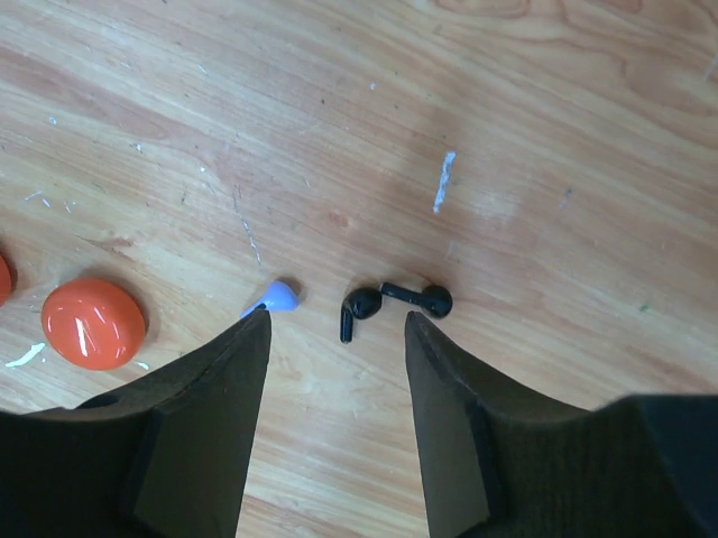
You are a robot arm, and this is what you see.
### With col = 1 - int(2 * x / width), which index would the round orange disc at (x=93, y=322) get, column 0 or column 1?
column 1

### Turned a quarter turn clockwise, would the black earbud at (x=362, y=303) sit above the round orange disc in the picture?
no

